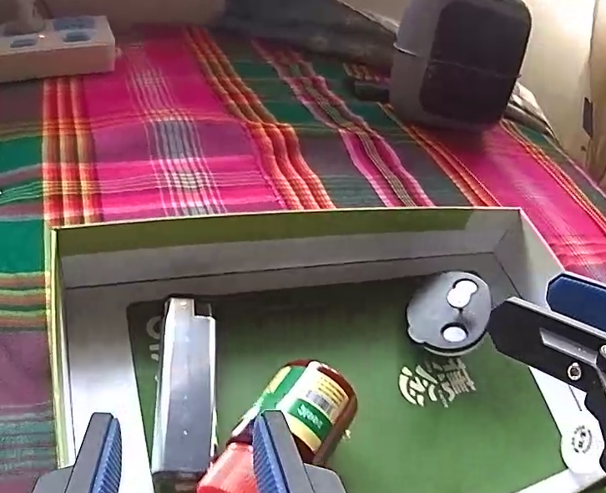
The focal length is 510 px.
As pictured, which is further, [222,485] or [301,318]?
[301,318]

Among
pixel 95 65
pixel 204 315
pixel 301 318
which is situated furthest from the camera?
pixel 95 65

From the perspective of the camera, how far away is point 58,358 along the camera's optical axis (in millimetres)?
149

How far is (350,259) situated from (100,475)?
18.2 cm

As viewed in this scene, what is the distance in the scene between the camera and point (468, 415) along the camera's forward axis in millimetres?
209

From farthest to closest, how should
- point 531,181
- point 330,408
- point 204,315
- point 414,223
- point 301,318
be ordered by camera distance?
point 531,181, point 414,223, point 301,318, point 204,315, point 330,408

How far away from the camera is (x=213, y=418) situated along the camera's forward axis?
6.53 inches

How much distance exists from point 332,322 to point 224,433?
7.4 centimetres

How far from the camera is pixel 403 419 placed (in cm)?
20.0

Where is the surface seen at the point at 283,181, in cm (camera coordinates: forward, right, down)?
(30.1, -1.1, -3.8)

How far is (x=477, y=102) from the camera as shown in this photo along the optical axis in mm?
407

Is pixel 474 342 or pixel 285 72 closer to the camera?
pixel 474 342

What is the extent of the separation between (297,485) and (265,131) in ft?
0.880

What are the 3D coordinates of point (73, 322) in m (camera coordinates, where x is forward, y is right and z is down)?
(0.190, -0.092, 0.030)

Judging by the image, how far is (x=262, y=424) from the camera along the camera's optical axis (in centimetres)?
11.2

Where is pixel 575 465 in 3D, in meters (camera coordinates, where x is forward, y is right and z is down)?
(0.197, 0.130, 0.092)

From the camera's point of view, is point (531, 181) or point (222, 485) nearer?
point (222, 485)

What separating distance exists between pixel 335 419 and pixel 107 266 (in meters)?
0.112

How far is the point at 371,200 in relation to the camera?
1.029 feet

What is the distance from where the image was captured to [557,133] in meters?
0.613

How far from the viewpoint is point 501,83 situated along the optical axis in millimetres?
401

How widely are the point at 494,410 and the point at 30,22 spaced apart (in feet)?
1.347

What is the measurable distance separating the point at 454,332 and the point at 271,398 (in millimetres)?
100
